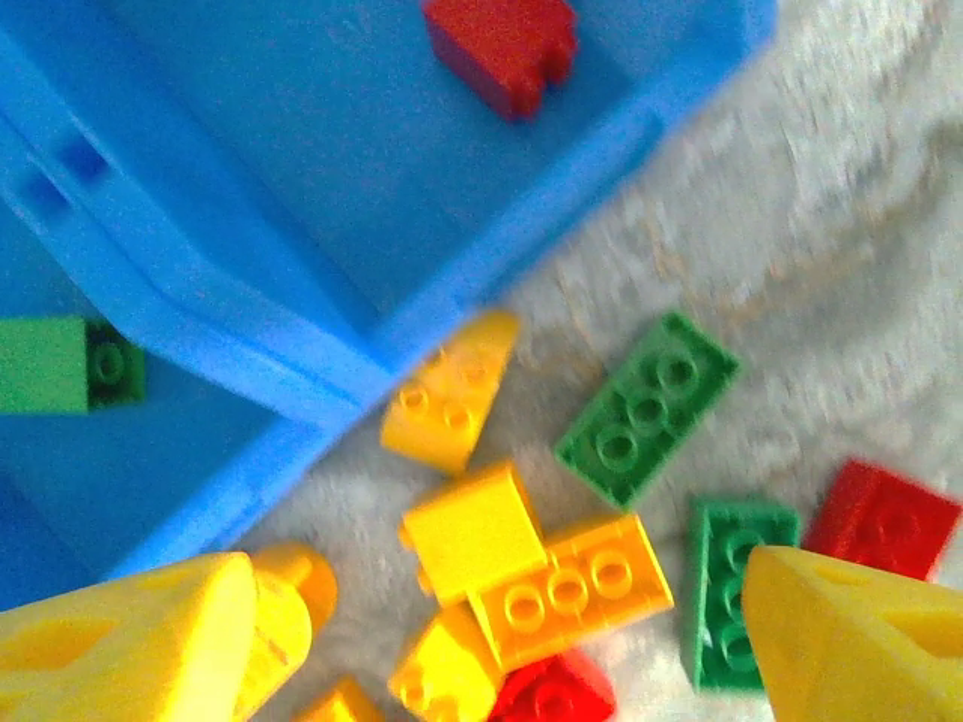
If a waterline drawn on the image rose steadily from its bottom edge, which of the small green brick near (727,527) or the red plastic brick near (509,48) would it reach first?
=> The small green brick
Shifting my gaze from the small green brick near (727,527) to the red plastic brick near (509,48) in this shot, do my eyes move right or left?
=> Left
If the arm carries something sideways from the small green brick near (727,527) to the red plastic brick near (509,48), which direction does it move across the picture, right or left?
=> Left
